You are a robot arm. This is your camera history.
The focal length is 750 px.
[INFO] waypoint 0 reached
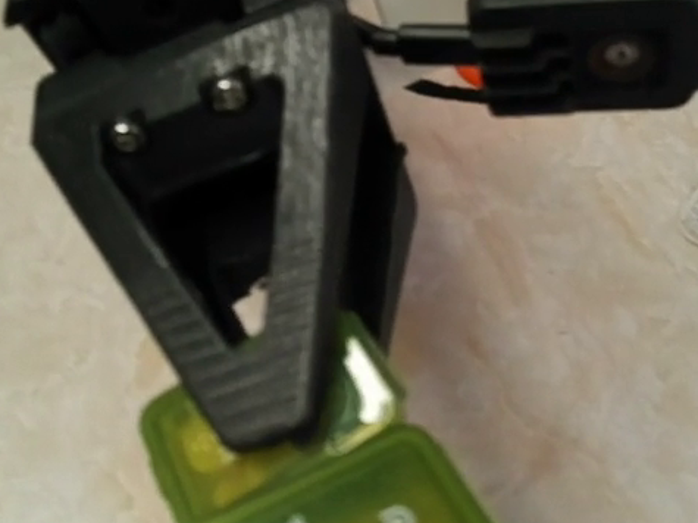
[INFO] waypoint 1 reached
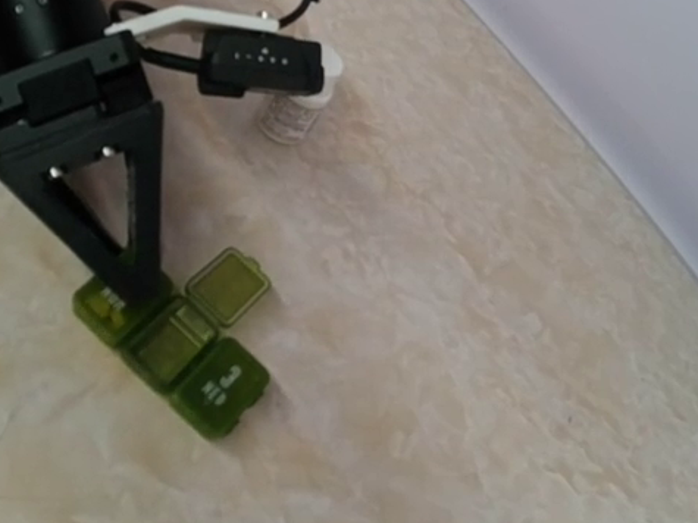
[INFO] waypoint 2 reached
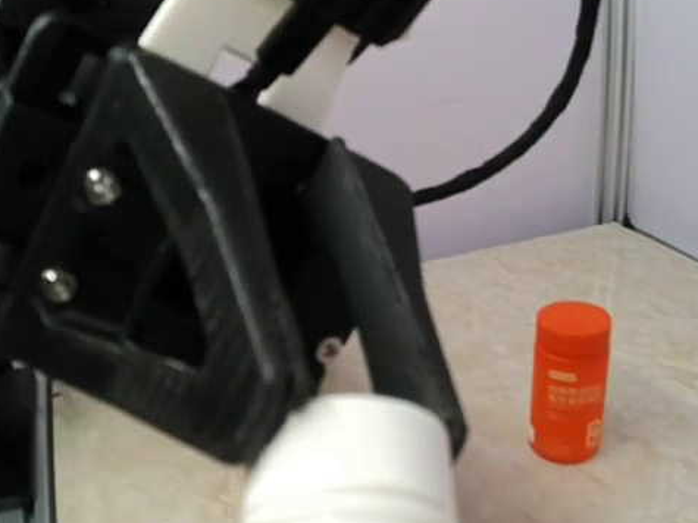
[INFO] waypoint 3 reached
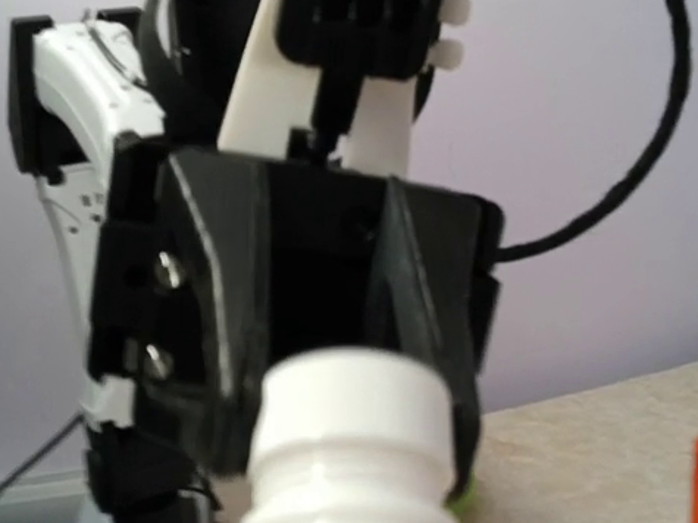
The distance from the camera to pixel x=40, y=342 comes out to 0.77 m.
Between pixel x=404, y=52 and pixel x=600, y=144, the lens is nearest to pixel x=404, y=52.
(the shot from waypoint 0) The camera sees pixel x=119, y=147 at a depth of 0.13 m.
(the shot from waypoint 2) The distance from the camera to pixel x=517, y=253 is 0.89 m.
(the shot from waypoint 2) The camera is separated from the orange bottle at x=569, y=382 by 0.49 m.
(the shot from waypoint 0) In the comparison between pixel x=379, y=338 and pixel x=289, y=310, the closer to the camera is pixel x=289, y=310.
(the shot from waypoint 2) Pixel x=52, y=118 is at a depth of 0.15 m.
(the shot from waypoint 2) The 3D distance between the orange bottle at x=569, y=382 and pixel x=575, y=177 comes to 0.56 m.
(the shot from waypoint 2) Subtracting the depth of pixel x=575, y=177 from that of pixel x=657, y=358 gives -0.35 m.
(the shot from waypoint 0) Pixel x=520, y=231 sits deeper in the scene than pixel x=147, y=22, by 0.26 m.
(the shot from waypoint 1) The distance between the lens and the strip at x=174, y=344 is 0.32 m.
